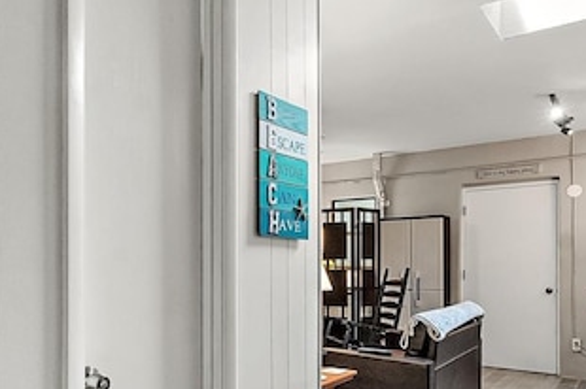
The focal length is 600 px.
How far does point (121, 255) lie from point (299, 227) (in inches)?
31.4

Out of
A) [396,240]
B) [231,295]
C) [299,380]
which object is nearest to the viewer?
[231,295]

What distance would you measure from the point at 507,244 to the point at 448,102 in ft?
7.85

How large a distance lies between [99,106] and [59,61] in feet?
0.78

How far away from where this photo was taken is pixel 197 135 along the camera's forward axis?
72.6 inches

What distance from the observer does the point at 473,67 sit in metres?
4.50

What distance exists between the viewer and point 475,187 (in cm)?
738

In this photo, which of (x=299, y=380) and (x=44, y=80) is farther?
(x=299, y=380)

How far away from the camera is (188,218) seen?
5.82 feet

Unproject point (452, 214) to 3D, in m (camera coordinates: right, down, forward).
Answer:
(1.85, 0.27, 7.47)

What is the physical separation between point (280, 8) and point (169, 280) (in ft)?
3.50

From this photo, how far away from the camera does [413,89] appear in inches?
196

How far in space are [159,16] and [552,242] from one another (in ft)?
20.1

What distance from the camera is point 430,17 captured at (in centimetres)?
356

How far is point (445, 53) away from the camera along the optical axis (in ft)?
13.7

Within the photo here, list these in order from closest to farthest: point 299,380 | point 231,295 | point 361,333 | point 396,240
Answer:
point 231,295 < point 299,380 < point 361,333 < point 396,240

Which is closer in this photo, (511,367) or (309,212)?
(309,212)

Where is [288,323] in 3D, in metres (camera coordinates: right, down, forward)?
(-0.02, 0.47, 2.11)

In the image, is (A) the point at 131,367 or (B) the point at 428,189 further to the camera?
(B) the point at 428,189

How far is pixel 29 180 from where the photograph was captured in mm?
1164

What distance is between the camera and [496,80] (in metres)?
4.85

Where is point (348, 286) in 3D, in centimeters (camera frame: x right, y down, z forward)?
(64, 111, 718)

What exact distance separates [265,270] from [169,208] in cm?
45
